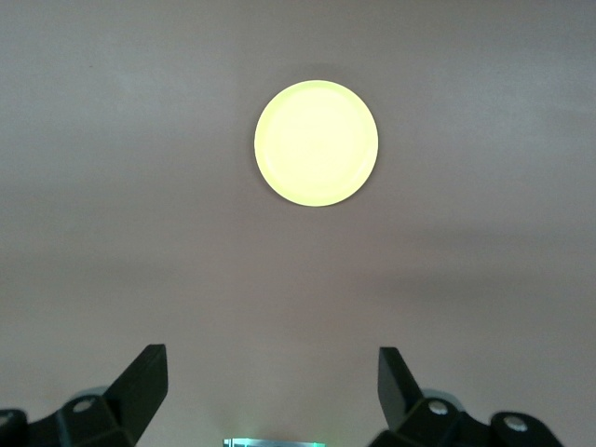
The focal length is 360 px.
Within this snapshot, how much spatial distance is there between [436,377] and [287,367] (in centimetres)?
26.6

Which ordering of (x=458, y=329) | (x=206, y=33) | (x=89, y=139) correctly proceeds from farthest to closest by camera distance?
(x=458, y=329) → (x=89, y=139) → (x=206, y=33)

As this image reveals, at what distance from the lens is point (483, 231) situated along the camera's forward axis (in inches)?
22.72

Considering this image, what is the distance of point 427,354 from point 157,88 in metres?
0.621

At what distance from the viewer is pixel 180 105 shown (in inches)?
21.45

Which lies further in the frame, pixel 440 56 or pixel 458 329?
pixel 458 329

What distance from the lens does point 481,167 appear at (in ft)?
1.822

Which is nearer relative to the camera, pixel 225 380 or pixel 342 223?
pixel 342 223

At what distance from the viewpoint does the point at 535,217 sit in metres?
0.570

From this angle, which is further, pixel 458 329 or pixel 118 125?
pixel 458 329

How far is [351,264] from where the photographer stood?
0.594m

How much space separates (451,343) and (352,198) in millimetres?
309

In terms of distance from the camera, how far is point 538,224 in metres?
0.573

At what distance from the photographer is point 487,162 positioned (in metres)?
0.553

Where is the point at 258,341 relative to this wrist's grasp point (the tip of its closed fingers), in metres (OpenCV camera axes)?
(-0.062, 0.143, 0.464)

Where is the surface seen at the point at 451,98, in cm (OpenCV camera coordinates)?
(22.5, -18.9, 53.5)

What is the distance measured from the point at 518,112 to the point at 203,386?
69.3 centimetres

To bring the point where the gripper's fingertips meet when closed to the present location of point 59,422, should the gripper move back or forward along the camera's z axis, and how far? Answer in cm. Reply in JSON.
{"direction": "back", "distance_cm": 6.5}

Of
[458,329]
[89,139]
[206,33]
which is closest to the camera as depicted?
[206,33]

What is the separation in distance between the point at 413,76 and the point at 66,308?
0.687 metres

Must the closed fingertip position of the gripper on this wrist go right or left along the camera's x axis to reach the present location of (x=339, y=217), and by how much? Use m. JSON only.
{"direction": "right", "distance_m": 0.073}

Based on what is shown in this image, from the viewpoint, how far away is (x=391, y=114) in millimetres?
542

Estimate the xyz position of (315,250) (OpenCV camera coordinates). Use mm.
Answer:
(24, 41, 590)

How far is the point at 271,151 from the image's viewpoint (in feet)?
1.808

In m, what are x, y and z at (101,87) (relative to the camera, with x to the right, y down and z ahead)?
(-0.302, -0.209, 0.541)

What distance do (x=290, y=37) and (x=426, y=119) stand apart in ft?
0.771

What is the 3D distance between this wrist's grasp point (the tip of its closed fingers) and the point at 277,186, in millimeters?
414
